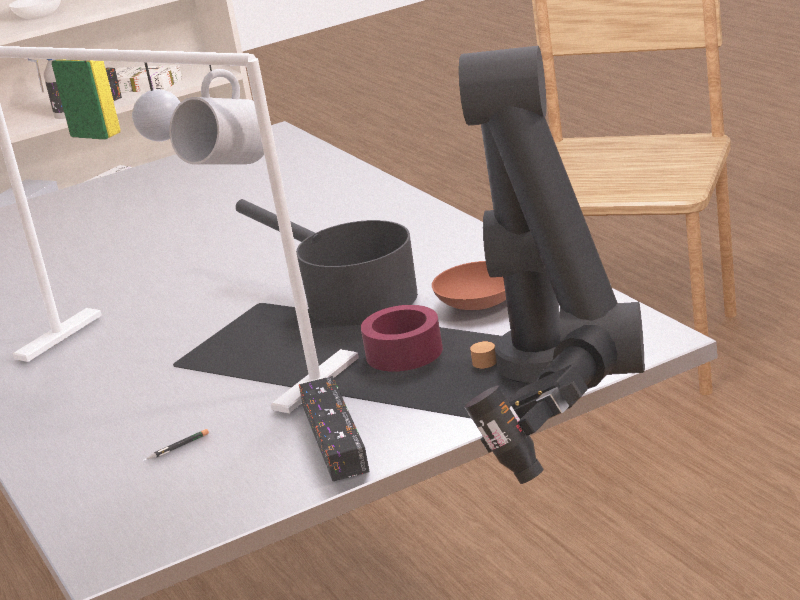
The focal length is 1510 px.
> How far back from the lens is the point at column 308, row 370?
Approximately 6.7ft
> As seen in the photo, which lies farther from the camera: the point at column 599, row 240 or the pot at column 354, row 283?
The point at column 599, row 240
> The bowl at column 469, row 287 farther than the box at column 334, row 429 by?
Approximately 1.3ft
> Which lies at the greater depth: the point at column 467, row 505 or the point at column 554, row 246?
The point at column 467, row 505
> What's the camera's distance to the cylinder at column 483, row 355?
Approximately 6.6ft
